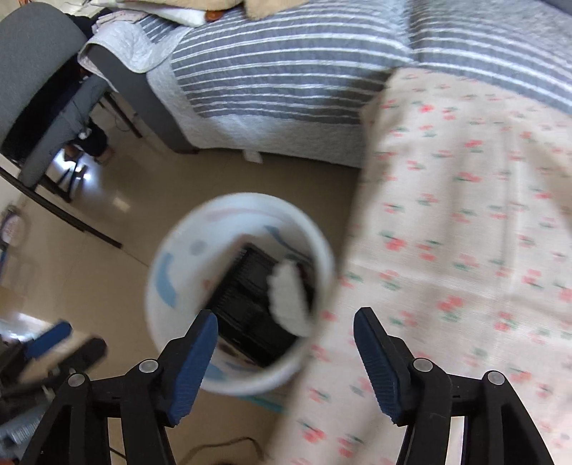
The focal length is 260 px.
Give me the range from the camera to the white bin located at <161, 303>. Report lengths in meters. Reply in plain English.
The white bin located at <161, 303> appears at a camera distance of 0.234 meters.
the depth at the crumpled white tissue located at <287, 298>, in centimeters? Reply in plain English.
The crumpled white tissue located at <287, 298> lies at roughly 25.0 centimeters from the camera.
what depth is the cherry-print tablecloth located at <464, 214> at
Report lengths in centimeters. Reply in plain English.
The depth of the cherry-print tablecloth located at <464, 214> is 16.1 centimeters.
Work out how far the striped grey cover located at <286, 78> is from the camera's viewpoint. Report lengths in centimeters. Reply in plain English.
From the lens, the striped grey cover located at <286, 78> is about 34.6 centimeters away.
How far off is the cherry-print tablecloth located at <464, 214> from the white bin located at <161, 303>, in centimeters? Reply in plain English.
The distance separating the white bin located at <161, 303> and the cherry-print tablecloth located at <464, 214> is roughly 28.5 centimeters.
